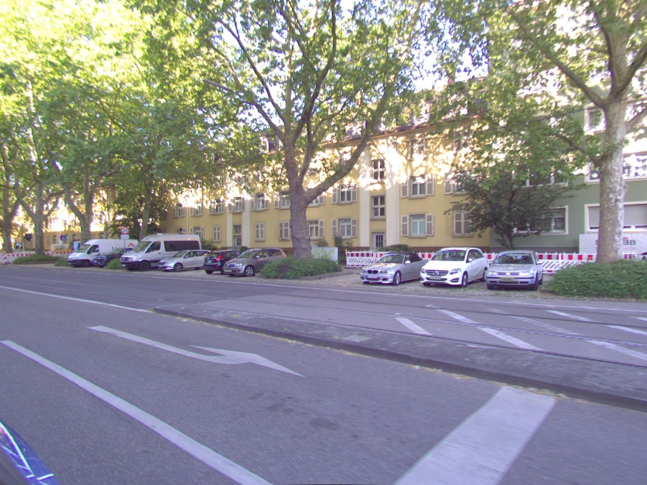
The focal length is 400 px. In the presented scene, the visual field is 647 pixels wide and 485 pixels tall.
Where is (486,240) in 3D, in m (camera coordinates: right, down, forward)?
(11.16, -0.13, 27.36)

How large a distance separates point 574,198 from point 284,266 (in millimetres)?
17788

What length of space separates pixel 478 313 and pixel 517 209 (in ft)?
49.2

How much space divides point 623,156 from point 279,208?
29.0 metres

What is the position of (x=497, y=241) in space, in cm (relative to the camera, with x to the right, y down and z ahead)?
(1157, -4, 2653)

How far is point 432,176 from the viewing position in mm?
29698

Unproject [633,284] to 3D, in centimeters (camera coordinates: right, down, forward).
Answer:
(937, 123, 1200)

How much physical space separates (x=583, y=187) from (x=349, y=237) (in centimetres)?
1760

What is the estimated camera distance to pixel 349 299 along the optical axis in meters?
11.7

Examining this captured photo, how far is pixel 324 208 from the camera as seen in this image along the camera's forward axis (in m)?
35.8

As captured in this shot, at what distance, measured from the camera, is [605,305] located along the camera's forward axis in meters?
10.3

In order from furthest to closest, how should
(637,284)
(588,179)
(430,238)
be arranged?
(430,238)
(588,179)
(637,284)

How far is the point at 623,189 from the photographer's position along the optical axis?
1414 cm

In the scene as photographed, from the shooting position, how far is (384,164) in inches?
1261

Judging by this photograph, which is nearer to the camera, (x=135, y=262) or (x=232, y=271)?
(x=232, y=271)

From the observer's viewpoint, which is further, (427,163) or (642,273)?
(427,163)

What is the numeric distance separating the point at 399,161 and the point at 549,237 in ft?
39.3

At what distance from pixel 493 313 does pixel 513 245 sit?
17.3m

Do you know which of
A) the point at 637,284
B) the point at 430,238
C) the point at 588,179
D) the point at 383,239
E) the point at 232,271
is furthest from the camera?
the point at 383,239

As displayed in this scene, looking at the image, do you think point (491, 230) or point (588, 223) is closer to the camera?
point (588, 223)

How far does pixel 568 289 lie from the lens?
12957mm

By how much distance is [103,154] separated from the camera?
83.6ft

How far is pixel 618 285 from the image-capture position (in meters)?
12.2
